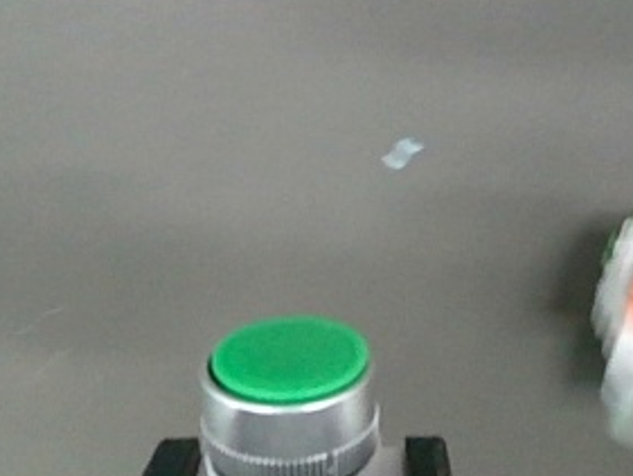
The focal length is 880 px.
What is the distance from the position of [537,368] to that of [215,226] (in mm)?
117

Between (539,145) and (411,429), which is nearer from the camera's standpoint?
(539,145)

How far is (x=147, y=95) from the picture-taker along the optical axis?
0.846 feet

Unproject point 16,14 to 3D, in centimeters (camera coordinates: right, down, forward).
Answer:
(-8.5, -6.4, 25.0)

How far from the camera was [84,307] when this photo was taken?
0.296 meters

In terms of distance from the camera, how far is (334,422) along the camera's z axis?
0.402 ft

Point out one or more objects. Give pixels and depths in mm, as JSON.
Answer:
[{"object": "round green-capped button", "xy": [287, 422], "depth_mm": 121}]

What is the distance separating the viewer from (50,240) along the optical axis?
0.284 m

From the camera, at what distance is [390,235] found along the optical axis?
0.273 m

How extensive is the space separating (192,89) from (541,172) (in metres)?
0.106

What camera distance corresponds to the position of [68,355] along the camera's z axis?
30.6 centimetres

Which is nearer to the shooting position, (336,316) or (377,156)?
(377,156)

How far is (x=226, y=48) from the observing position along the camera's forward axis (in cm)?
24.9

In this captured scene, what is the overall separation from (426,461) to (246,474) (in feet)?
0.118

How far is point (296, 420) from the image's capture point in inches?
4.76

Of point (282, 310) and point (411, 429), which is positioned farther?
point (411, 429)

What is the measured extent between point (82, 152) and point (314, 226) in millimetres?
74

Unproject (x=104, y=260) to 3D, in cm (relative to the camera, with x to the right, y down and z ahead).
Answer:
(-6.8, 0.7, 28.6)
